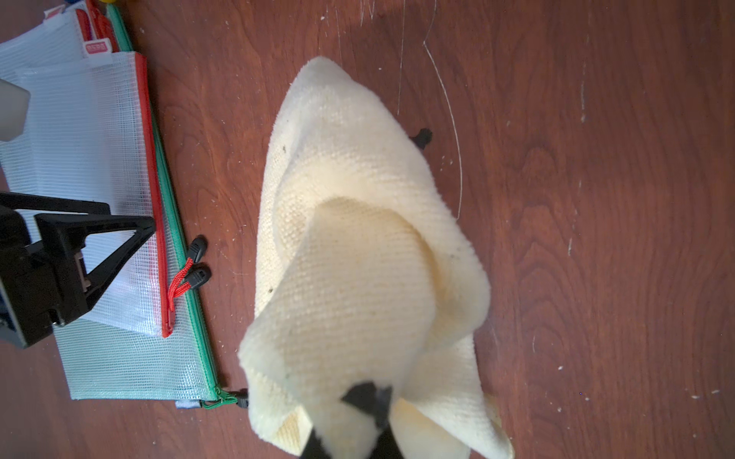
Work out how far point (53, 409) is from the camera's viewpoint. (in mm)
It's about 324 mm away.
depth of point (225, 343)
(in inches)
Close to 9.5 in.
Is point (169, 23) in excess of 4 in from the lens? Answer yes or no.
yes
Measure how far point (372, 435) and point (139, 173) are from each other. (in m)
Close to 0.287 m.
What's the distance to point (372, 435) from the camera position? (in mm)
Approximately 61 mm.
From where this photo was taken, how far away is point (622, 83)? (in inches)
The depth is 5.7 in.
